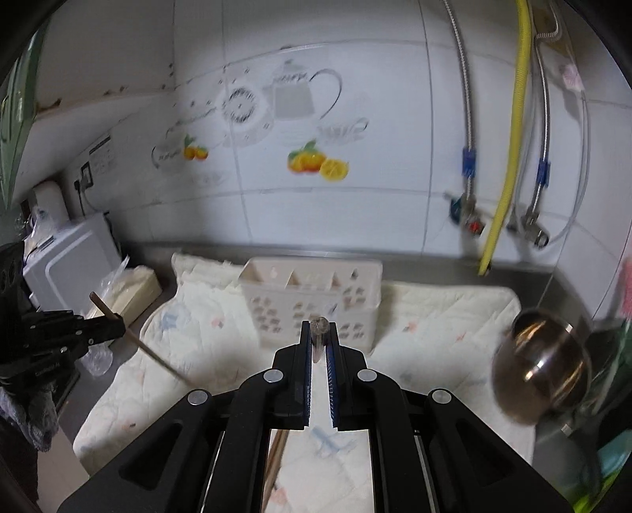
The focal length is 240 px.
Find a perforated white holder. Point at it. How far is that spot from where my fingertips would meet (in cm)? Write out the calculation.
Where the fingertips would meet: pixel (317, 335), depth ≈ 12.9 cm
Perforated white holder: pixel (312, 300), depth ≈ 30.9 cm
Forward = object depth − fingertip depth = 30.9 − 12.9 = 18.0 cm
Right of the fingertips ≈ -0.5 cm
Down from the fingertips ≈ 0.4 cm
Total distance = √(forward² + right² + down²) = √(18.0² + (-0.5)² + 0.4²) = 18.0 cm
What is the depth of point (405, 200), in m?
0.365
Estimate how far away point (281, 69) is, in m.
0.285
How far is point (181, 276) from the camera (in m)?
0.533
